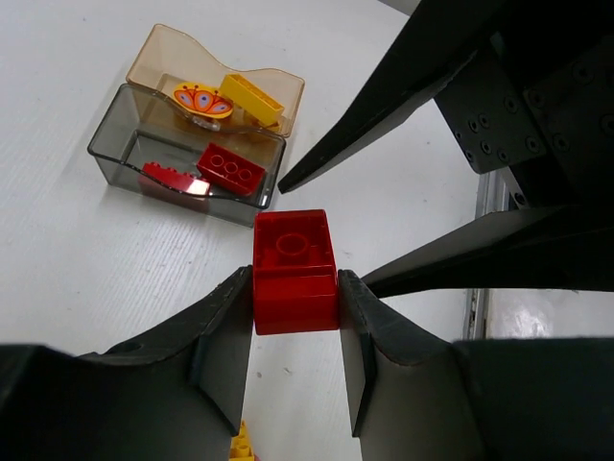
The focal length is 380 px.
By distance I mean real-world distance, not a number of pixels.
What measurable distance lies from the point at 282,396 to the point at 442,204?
304 millimetres

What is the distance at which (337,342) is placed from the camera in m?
0.383

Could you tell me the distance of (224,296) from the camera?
11.1cm

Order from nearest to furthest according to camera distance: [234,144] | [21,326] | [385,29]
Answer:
[21,326] < [234,144] < [385,29]

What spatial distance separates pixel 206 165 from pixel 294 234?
0.256 m

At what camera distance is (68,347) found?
314 millimetres

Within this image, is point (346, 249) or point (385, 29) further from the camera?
point (385, 29)

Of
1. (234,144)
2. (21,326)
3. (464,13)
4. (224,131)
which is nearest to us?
(464,13)

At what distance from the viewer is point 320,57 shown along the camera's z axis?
50.3 cm

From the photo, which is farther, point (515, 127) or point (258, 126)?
point (258, 126)

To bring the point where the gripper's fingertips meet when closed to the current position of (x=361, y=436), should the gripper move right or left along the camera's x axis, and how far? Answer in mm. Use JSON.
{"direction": "right", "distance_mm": 18}

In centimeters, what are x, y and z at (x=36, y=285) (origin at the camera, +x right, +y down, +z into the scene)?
(-23.6, 4.3, 32.1)

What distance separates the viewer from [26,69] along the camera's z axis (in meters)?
0.380

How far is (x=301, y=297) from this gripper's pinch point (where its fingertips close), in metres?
0.015

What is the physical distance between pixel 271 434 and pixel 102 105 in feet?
1.215

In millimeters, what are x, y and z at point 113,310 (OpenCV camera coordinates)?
(-175, 67, 333)

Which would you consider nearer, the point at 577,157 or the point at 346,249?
the point at 577,157

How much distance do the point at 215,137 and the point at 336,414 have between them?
0.304m

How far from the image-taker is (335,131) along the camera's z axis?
5.05 inches

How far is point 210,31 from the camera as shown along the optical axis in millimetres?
463

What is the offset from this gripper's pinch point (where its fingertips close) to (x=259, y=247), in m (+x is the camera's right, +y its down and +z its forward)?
(-0.015, -0.012, 0.004)

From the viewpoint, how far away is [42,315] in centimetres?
31.5

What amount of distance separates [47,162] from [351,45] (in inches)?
16.00

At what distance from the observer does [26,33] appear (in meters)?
0.393

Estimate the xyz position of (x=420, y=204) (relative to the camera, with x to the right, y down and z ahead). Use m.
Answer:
(0.139, -0.040, 0.472)

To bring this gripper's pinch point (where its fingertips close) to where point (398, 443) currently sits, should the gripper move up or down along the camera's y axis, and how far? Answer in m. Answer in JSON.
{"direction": "down", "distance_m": 0.018}

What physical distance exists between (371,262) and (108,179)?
0.282 m
